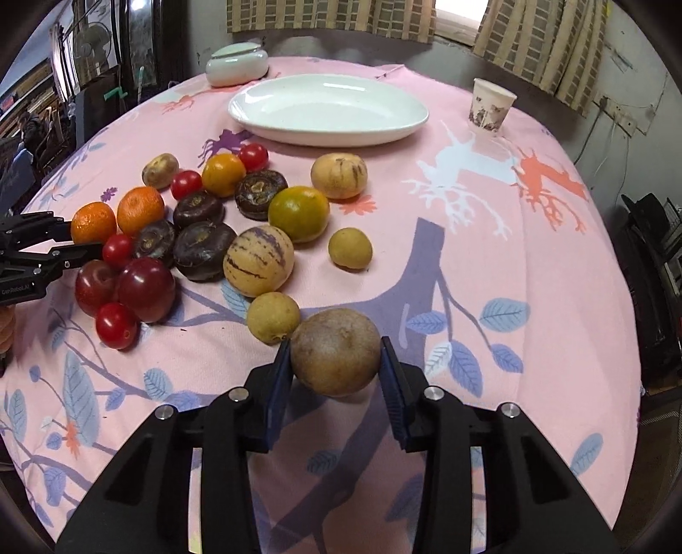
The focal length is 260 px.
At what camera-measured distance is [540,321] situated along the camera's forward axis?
0.148m

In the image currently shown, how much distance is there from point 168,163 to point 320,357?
0.237m

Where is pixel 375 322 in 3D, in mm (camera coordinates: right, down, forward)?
(22, 26, 150)

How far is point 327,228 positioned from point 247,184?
72 mm

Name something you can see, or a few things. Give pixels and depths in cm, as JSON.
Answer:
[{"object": "pink floral tablecloth", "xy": [490, 239], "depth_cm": 19.0}, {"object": "round brown fruit", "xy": [336, 352], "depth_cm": 9.9}]

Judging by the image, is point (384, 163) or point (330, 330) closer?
point (330, 330)

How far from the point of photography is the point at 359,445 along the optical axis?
112 mm

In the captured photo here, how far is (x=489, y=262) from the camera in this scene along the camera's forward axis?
17.7 centimetres

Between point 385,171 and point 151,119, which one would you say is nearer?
point 385,171

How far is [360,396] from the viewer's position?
126 mm

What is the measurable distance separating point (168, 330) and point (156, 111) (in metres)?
0.466

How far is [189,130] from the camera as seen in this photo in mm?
278

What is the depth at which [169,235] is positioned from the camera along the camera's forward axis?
15.5 centimetres

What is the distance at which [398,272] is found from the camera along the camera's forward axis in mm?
171

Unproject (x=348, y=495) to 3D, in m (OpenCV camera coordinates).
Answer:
(0.005, 0.106, 0.096)

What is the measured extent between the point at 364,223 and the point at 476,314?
103mm

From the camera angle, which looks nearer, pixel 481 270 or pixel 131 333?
pixel 131 333

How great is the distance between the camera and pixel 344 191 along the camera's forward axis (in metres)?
0.191
